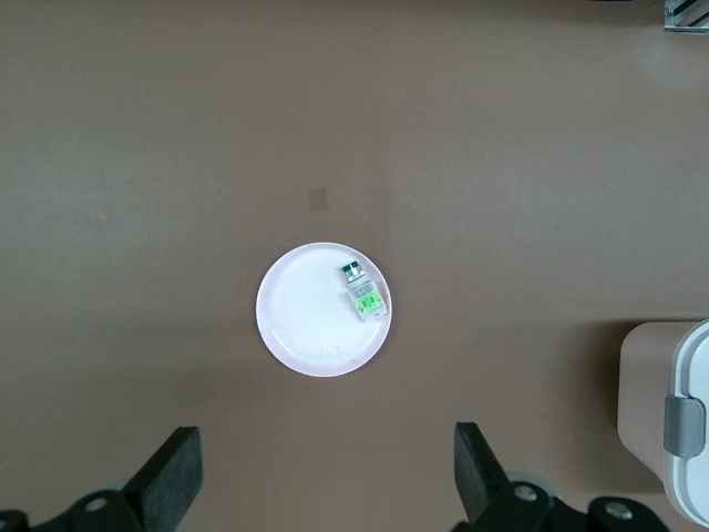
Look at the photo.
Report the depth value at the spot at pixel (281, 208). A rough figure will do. 60 cm
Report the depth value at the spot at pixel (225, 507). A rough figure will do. 61 cm
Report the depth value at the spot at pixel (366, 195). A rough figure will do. 60 cm
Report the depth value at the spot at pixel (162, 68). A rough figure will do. 58 cm
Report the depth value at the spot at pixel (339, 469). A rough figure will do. 62 cm
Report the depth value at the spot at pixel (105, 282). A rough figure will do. 59 cm
